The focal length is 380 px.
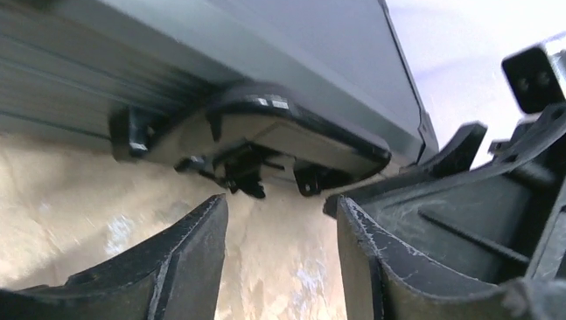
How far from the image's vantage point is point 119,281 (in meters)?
0.07

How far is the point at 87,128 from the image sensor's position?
0.15m

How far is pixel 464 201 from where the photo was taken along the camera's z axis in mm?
171

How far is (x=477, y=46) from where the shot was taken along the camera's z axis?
16.45 inches

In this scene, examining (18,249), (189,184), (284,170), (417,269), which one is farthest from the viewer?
(189,184)

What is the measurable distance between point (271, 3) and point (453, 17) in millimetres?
344

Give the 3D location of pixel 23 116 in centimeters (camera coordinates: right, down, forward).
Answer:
(-9.2, -1.5, 13.6)

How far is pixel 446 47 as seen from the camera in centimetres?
43.1

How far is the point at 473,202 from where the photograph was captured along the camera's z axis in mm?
170

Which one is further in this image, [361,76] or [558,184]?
[361,76]

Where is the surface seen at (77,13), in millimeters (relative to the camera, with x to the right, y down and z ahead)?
(-53, -38, 97)

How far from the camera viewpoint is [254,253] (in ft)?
0.82

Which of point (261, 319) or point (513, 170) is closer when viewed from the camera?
point (513, 170)

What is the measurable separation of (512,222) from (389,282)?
13.0cm

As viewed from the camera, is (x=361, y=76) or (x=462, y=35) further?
(x=462, y=35)

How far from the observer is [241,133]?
14.1cm

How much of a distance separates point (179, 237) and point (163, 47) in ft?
0.18

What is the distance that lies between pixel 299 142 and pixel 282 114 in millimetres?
27

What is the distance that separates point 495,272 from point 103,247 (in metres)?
0.18

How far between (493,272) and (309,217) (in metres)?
0.17

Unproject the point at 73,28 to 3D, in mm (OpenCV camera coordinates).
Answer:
(-56, -35, 101)

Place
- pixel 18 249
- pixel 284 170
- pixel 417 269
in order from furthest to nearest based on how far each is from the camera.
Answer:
pixel 284 170 → pixel 18 249 → pixel 417 269

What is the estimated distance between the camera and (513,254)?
0.523 ft
